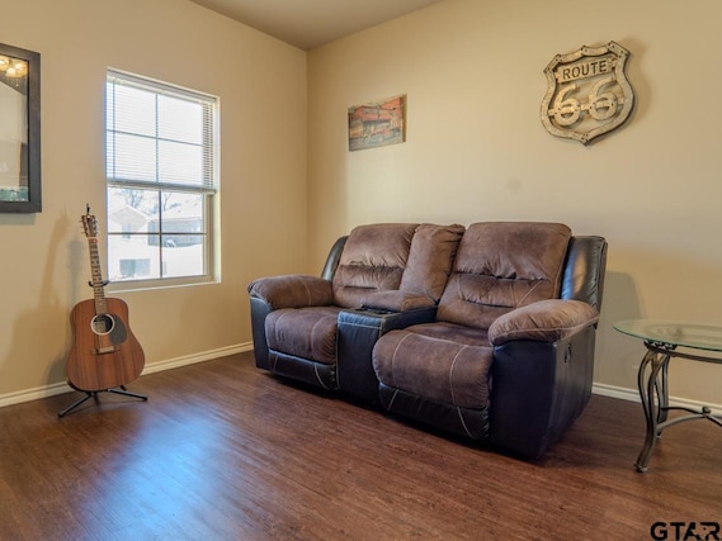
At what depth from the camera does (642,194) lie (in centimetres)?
267

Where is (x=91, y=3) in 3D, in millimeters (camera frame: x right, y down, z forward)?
(-1671, -1662, 2772)

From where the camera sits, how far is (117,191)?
303 cm

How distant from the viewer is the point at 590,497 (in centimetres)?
172

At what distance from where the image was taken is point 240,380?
303cm

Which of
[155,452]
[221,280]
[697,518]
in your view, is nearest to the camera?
[697,518]

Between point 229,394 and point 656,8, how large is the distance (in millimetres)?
3298

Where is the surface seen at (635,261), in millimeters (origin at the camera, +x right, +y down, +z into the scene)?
(1598, -52, 2723)

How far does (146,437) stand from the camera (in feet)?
7.06

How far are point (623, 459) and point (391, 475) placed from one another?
103 centimetres

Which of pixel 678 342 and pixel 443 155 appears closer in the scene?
pixel 678 342

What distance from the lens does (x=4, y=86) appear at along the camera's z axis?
244 centimetres

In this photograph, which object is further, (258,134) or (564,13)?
(258,134)

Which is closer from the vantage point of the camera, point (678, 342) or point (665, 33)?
point (678, 342)

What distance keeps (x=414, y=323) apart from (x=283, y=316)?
2.75ft

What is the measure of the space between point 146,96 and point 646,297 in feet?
11.4

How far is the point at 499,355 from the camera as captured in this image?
6.52ft

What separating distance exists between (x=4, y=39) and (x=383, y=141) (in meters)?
2.52

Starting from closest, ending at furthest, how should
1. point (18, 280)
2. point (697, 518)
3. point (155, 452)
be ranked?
point (697, 518) < point (155, 452) < point (18, 280)

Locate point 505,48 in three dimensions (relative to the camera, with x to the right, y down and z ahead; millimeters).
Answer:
(968, -1491, 3099)

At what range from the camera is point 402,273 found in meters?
3.09

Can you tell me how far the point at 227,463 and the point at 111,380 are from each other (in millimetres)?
1048

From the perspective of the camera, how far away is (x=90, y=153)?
9.23 feet
